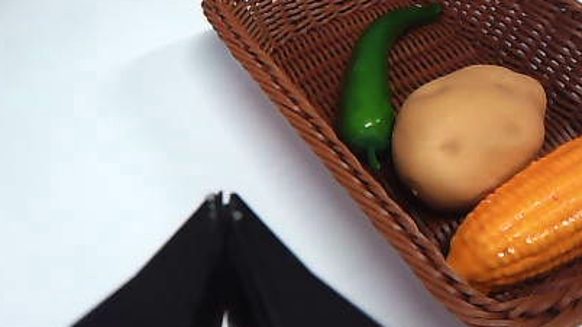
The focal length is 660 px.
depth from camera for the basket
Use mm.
Around 466 mm.
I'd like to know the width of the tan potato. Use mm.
61 mm or so.
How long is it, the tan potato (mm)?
Roughly 87 mm at its longest.
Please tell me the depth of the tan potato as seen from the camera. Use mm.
About 319 mm from the camera.
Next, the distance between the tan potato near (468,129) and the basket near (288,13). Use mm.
Just about 179 mm.
